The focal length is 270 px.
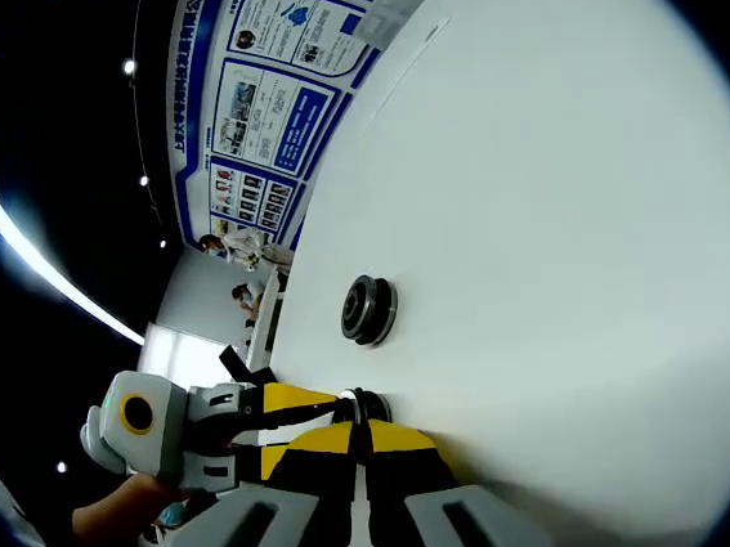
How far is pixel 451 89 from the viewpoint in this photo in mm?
182

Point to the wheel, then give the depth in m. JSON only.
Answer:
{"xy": [368, 400], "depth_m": 0.133}

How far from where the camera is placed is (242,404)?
0.147m

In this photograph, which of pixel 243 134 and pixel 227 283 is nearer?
pixel 243 134

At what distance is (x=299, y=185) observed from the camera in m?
2.815

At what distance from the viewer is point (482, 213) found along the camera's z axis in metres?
0.114

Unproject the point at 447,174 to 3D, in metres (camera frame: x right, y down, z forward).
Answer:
(0.050, -0.061, 0.152)

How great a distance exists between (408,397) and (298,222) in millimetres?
3410

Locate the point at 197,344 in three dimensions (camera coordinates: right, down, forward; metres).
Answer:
(-2.419, 0.981, 3.303)

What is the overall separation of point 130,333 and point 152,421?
3.738 m

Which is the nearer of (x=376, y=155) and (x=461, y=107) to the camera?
(x=461, y=107)

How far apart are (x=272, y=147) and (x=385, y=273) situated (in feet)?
8.738

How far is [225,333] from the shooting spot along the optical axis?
351.8cm

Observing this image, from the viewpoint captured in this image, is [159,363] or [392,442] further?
[159,363]

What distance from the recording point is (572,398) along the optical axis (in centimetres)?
5.2

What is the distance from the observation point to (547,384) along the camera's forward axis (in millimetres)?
61

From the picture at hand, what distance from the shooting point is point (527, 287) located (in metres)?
0.081

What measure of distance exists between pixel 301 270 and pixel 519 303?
1.757 feet
